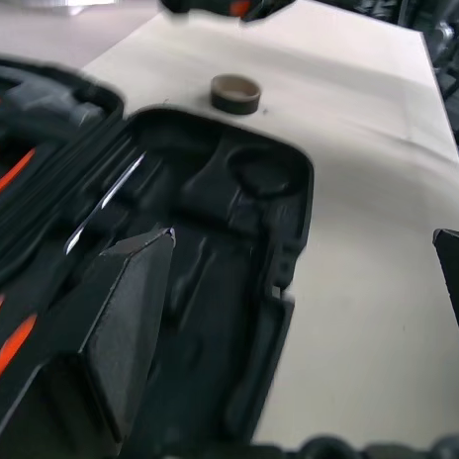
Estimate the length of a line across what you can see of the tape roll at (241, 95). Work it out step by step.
Real span ≈ 4.5 cm
Opposite edges: (210, 90), (259, 98)
Span in pixels = √((259 − 210)² + (98 − 90)²) = 50 px
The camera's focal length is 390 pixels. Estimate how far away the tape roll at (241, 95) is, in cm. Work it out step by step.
Depth = focal length × real span / span in pixels = 390 × 4.5 / 50 = 35.1 cm
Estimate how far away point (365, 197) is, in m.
0.307
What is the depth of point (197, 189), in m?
0.238
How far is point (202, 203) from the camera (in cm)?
23.1
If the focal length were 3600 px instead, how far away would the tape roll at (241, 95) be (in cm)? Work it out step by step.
Depth = focal length × real span / span in pixels = 3600 × 4.5 / 50 = 324.0 cm
